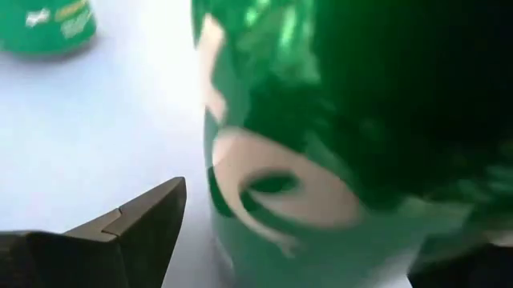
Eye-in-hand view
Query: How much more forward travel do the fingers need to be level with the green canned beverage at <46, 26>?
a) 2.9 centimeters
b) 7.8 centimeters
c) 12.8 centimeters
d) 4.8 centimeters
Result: b
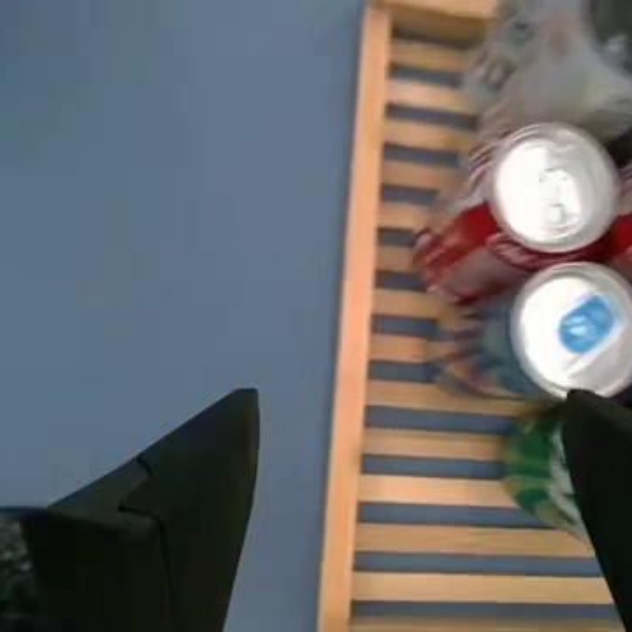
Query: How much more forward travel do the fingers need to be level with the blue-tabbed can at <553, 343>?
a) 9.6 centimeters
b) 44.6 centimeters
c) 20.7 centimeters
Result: a
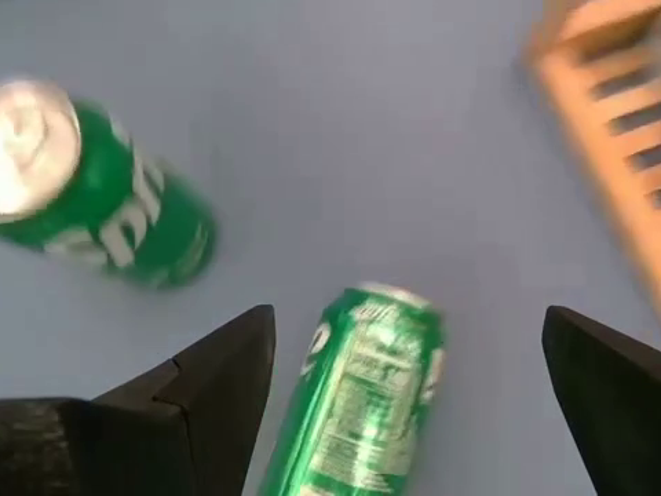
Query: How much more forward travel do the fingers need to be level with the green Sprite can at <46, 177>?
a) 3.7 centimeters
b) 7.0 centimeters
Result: b
